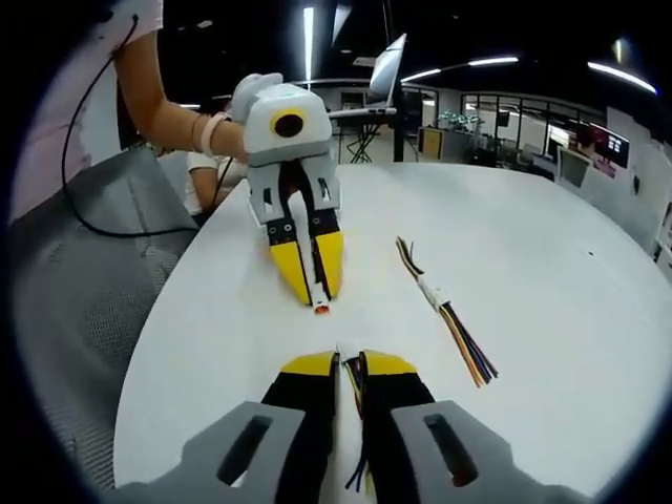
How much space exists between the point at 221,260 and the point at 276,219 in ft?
0.326

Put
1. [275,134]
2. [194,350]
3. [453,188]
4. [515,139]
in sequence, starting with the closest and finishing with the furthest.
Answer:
[194,350] < [275,134] < [453,188] < [515,139]

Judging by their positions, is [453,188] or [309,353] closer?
[309,353]

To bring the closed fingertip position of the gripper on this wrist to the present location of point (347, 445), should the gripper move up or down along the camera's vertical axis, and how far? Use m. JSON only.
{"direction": "down", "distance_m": 0.038}

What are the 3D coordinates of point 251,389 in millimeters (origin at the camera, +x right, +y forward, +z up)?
(-54, 105, -79)

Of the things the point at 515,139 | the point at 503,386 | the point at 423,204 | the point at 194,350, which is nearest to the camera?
the point at 503,386

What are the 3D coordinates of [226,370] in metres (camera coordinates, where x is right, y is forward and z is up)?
(-0.075, 0.113, -0.073)

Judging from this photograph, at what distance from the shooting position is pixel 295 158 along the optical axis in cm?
17.9

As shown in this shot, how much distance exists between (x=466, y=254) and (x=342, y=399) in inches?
7.11

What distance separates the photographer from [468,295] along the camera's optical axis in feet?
0.519

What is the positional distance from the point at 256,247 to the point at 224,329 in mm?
111

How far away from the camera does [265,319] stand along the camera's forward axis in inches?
5.90

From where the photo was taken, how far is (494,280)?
16.9 cm

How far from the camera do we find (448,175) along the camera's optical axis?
461 millimetres

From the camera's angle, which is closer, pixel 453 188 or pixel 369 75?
pixel 453 188

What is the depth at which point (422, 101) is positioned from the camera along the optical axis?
14.556ft

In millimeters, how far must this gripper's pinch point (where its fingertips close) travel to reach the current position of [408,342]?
30

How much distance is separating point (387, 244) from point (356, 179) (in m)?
0.253

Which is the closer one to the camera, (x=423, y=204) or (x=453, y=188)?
(x=423, y=204)

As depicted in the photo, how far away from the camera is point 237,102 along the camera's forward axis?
0.137 metres

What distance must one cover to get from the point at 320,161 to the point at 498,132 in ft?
18.289

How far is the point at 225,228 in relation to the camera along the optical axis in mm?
278

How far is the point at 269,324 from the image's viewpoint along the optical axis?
14.6 cm

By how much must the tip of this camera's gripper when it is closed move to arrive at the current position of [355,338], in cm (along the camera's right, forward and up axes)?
(-0.4, 0.8, 0.2)

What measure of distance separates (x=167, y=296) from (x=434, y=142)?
4.963 m

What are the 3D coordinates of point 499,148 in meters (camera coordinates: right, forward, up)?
(3.386, 3.545, 2.327)

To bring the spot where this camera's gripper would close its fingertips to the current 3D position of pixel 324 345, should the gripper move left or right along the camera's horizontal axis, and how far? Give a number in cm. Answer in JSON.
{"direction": "left", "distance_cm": 2.3}
